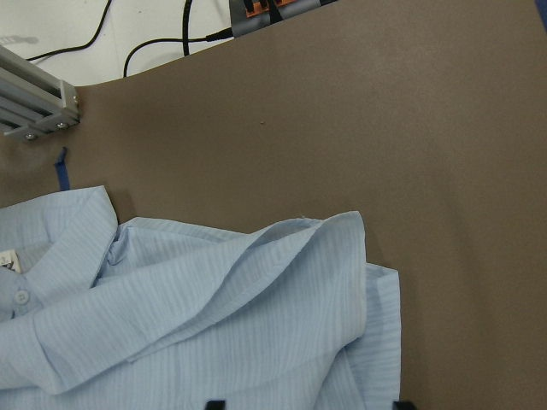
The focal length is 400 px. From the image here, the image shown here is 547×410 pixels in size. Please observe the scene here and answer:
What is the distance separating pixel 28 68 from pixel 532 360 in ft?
1.308

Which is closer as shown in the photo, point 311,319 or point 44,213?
point 311,319

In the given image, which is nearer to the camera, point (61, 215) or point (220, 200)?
point (220, 200)

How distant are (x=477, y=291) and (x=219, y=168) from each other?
0.204 metres

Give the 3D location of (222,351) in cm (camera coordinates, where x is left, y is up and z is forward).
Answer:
(3.8, -10.8, 29.0)

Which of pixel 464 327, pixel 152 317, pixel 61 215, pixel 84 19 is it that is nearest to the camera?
pixel 464 327

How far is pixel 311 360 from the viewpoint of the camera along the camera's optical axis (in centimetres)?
27.2

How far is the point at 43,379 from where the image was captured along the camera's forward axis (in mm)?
309

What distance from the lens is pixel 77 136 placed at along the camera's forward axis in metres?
0.345

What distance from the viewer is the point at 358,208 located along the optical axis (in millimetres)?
284

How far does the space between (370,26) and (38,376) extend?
0.375 metres

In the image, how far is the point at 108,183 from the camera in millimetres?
334

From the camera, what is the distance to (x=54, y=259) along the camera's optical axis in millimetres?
334

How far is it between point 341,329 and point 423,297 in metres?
0.059

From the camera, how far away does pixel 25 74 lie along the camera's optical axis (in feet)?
0.951

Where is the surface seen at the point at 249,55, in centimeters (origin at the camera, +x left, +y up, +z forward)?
(2.0, 12.0, 32.0)

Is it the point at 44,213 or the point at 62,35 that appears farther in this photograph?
the point at 62,35

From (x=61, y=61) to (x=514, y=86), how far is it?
1.635ft

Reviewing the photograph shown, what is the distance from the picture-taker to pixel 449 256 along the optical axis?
0.266m

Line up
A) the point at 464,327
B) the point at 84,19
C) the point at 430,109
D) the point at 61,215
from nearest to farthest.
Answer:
the point at 464,327, the point at 430,109, the point at 61,215, the point at 84,19

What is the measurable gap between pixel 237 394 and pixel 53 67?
454 mm

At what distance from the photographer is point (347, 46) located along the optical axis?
0.995 ft

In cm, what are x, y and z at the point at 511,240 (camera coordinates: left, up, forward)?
(-15.5, -2.4, 25.9)
